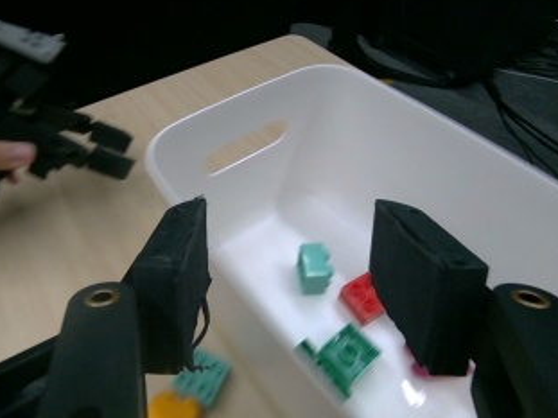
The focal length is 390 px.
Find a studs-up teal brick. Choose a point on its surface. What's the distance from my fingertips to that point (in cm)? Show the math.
Where the fingertips would meet: at (286, 232), depth ≈ 11.2 cm
Studs-up teal brick: at (313, 266), depth ≈ 32.0 cm
Forward = object depth − fingertip depth = 32.0 − 11.2 = 20.8 cm
Right of the fingertips ≈ 3.9 cm
Down from the fingertips ≈ 4.3 cm
Straight-line distance = √(forward² + right² + down²) = √(20.8² + 3.9² + 4.3²) = 21.6 cm
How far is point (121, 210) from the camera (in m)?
0.404
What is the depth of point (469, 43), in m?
1.535
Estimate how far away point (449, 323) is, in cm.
7.1
